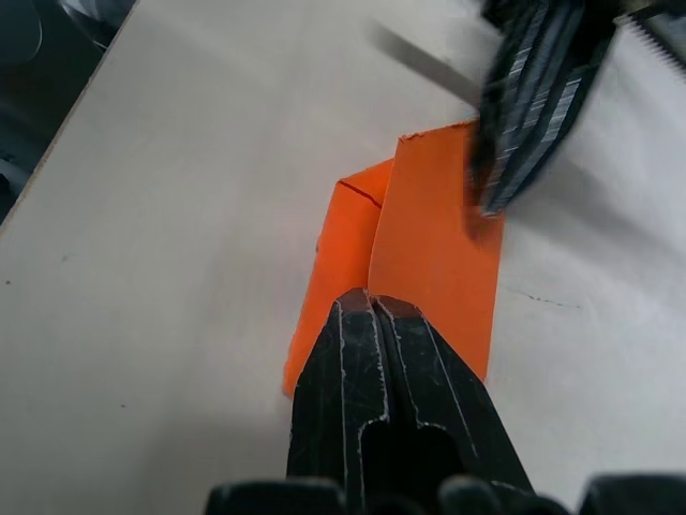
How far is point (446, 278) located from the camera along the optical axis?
0.439ft

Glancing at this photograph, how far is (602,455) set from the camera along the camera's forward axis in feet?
0.490

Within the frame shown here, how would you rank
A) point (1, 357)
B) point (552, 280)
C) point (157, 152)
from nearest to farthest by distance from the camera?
point (1, 357) → point (157, 152) → point (552, 280)

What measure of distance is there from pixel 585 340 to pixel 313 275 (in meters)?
0.112

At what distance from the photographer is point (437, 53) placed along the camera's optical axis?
0.571ft

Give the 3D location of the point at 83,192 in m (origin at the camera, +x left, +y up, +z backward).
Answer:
(0.066, 0.016, -0.105)

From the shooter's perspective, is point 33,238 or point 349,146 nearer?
point 33,238

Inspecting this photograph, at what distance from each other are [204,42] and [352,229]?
0.247 feet

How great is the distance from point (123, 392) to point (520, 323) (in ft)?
0.416

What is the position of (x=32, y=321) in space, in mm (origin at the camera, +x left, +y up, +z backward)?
(70, -15, -94)

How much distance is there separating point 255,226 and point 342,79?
0.067 metres

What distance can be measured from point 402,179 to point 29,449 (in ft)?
0.382

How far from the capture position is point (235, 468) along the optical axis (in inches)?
4.06

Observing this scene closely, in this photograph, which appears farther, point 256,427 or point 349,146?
point 349,146

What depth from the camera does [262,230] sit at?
0.123 m

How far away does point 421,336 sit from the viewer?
0.242 feet

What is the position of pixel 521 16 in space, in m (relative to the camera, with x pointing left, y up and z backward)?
(-0.054, 0.073, -0.127)

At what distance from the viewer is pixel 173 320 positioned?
10.7 cm

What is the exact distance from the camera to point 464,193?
0.472ft

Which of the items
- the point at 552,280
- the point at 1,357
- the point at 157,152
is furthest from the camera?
the point at 552,280

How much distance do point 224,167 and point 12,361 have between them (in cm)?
7.0

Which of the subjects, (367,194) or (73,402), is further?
(367,194)

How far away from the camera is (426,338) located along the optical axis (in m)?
0.073
